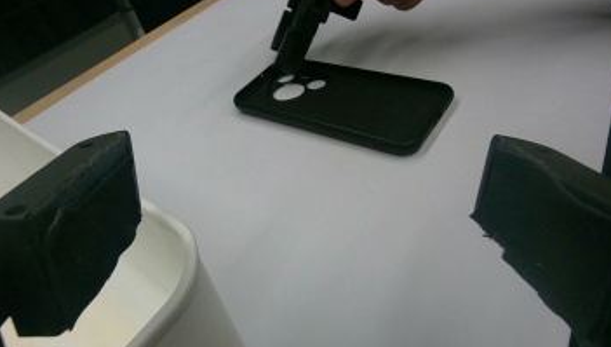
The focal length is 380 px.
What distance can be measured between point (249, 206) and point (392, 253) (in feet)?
0.31

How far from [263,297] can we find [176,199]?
107mm

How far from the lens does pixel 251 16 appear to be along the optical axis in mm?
508

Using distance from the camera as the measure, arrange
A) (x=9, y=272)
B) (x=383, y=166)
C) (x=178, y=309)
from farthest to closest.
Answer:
1. (x=383, y=166)
2. (x=178, y=309)
3. (x=9, y=272)

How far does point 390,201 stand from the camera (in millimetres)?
228

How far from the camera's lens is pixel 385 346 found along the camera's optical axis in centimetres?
16.8

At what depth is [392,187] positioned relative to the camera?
235 millimetres

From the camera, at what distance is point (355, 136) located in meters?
0.27

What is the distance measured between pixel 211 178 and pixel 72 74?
5.677 ft

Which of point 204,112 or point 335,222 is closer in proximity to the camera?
point 335,222

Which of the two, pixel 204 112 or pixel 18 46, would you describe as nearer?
pixel 204 112

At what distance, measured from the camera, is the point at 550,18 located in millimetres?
352

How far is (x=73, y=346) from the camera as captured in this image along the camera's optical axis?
0.19m

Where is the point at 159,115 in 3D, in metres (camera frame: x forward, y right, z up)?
(0.356, -0.142, 0.056)

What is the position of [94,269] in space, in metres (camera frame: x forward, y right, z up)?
(0.075, -0.043, -0.020)

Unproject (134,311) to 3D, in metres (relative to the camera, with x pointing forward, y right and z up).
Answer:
(0.200, -0.093, -0.075)

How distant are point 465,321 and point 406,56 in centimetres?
24.9

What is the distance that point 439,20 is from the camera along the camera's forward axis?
39.2 cm

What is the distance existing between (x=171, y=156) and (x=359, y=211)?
0.17 metres

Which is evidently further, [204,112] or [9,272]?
[204,112]

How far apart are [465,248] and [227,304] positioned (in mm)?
125

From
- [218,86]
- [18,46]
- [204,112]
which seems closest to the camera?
[204,112]

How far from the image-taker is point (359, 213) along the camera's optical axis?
0.23 meters
